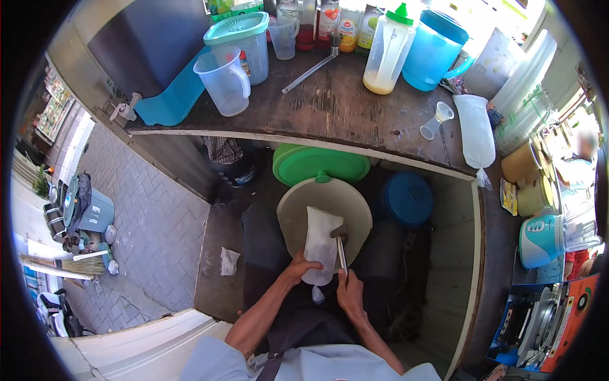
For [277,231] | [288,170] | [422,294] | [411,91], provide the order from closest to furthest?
1. [411,91]
2. [277,231]
3. [288,170]
4. [422,294]

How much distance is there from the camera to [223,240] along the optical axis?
3.600ft

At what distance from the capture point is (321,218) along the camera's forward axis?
555 mm

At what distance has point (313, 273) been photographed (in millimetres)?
499

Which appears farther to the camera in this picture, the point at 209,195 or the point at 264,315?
the point at 209,195

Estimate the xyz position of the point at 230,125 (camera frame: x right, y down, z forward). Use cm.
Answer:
(-17.1, -14.1, 37.2)

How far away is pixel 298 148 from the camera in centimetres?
56.4

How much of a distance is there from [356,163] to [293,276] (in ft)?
1.364

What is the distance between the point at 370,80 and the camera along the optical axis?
1.244ft

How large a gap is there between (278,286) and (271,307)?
6.0 centimetres

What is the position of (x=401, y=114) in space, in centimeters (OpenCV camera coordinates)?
(20.8, -18.0, 39.4)

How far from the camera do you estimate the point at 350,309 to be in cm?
41.0

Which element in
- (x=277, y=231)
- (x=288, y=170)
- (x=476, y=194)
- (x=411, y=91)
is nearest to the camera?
(x=476, y=194)

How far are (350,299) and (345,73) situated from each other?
1.876 ft

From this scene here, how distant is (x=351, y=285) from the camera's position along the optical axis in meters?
0.446

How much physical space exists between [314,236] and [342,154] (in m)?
0.258

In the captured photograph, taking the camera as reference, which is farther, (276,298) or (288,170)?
(288,170)

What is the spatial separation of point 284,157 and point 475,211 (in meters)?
0.581

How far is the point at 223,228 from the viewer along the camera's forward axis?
3.689 ft

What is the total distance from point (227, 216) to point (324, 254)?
2.776 ft

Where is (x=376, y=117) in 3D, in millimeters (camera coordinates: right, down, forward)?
(142, -164, 387)

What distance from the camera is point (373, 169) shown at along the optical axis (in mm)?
1274
